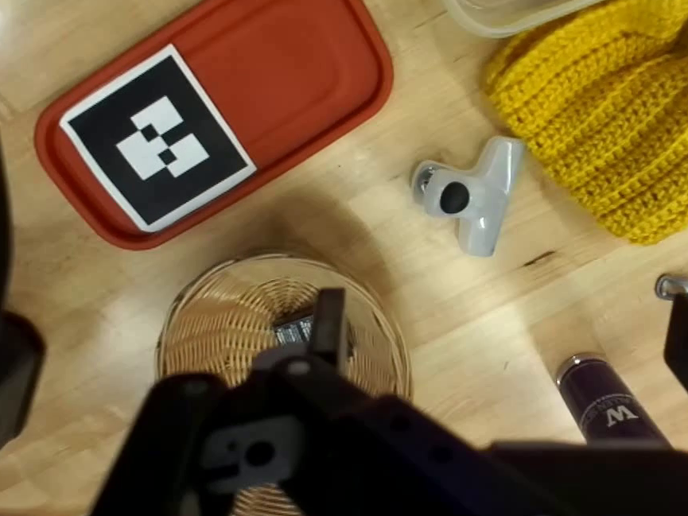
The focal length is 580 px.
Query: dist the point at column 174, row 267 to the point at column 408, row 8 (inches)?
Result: 9.8
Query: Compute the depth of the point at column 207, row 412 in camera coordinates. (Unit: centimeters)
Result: 10.4
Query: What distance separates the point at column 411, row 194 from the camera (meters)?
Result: 0.423
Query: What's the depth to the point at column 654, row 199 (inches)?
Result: 14.1
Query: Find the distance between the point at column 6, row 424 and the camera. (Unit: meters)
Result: 0.463
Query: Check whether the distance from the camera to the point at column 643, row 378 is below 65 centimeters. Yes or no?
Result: yes
